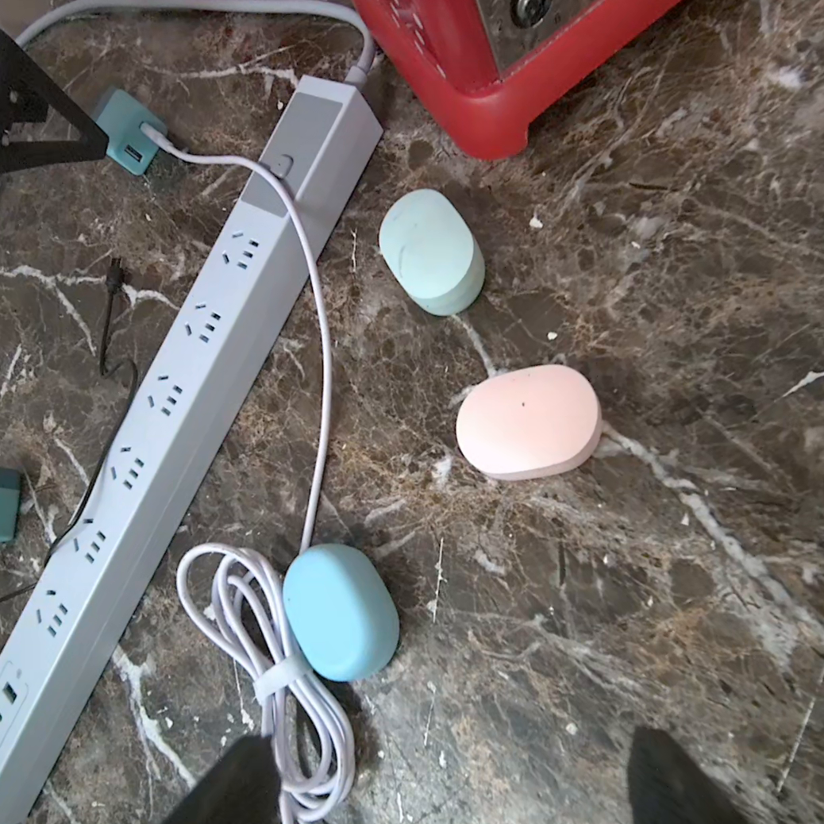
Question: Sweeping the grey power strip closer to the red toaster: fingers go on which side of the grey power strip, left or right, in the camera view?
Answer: left

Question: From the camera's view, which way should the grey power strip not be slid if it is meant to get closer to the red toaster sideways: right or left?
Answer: left

